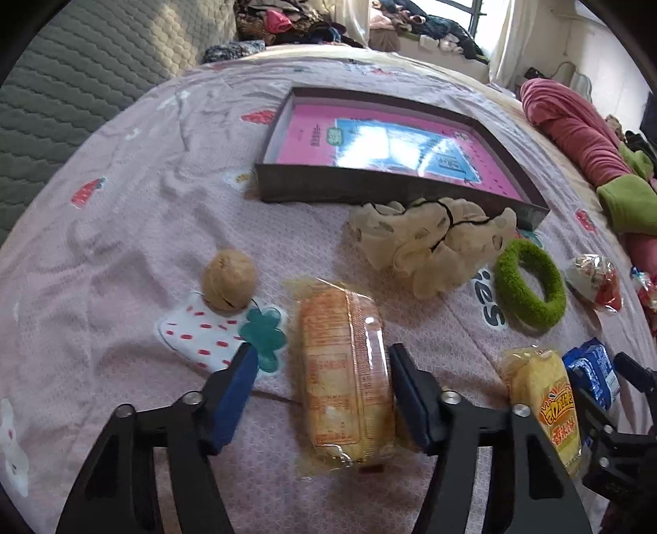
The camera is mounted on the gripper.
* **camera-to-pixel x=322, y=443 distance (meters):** 0.088
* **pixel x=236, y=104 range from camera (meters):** 0.310
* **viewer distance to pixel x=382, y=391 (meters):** 0.098
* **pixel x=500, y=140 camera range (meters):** 0.330
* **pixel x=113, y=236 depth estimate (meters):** 0.159
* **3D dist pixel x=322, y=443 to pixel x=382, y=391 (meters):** 0.033
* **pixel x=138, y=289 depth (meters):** 0.136
